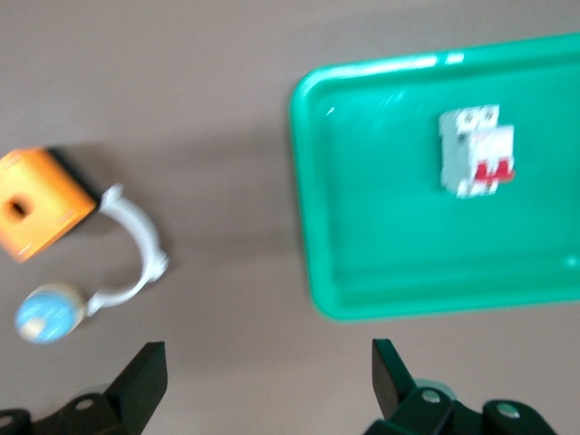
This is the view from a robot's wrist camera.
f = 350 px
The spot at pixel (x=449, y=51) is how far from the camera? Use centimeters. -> 30.6 cm from the camera.
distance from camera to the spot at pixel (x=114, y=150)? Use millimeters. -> Approximately 365 mm.
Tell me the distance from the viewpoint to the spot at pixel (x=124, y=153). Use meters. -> Roughly 0.366 m from the viewpoint.
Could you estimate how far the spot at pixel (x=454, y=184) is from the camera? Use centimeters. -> Roughly 32.8 cm from the viewpoint.
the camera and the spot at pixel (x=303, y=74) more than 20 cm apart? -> yep
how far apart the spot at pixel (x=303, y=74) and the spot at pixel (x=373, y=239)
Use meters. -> About 0.188 m apart.
